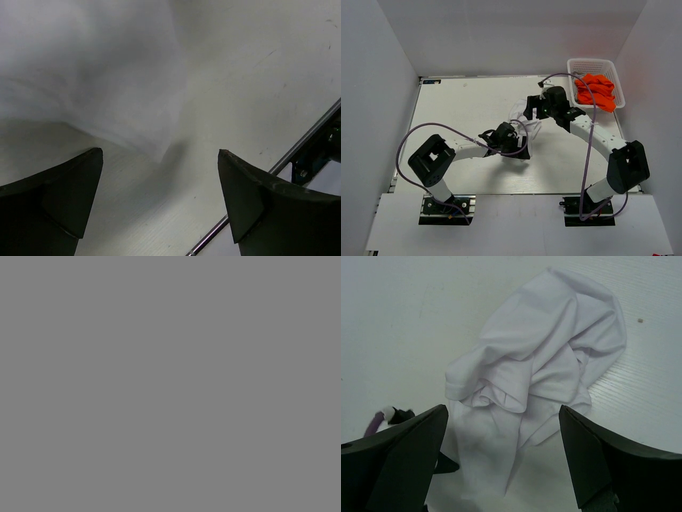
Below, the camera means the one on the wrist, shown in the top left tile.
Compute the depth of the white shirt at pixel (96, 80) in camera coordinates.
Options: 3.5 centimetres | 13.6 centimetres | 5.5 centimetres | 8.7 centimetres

13.6 centimetres

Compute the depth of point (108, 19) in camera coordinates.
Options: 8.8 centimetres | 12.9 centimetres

12.9 centimetres

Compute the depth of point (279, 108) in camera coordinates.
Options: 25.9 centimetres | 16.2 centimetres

25.9 centimetres

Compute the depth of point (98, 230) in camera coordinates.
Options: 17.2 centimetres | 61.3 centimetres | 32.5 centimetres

17.2 centimetres

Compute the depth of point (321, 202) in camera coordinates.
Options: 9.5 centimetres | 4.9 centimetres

4.9 centimetres

